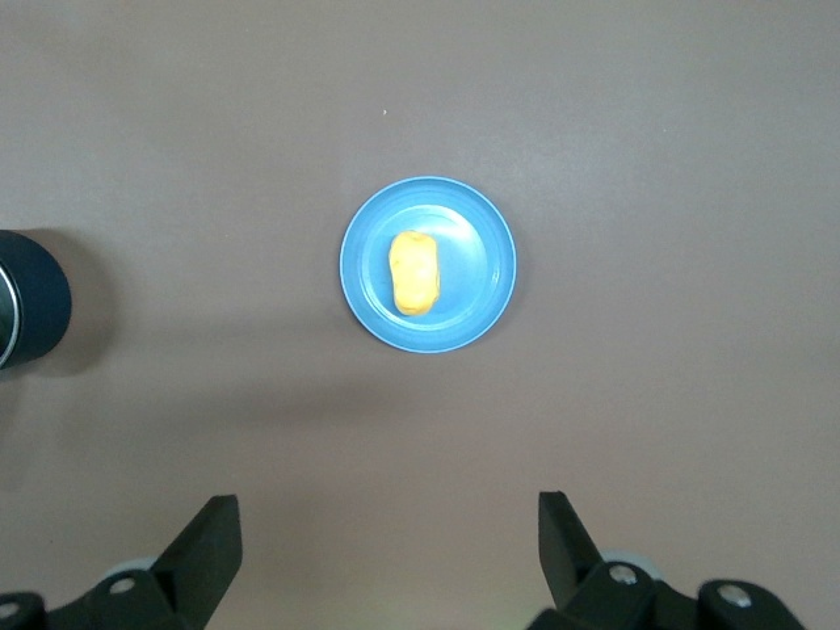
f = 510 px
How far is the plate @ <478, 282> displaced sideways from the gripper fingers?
Right 7.9 centimeters
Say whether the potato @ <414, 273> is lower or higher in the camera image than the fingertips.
Higher
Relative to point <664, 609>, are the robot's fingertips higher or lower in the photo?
Higher
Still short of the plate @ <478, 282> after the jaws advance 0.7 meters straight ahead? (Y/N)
N
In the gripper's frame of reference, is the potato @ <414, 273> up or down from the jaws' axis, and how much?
Up 6.2 centimeters
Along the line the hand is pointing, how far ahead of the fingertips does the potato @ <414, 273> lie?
38.7 centimeters
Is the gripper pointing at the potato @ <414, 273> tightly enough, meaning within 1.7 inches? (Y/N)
N
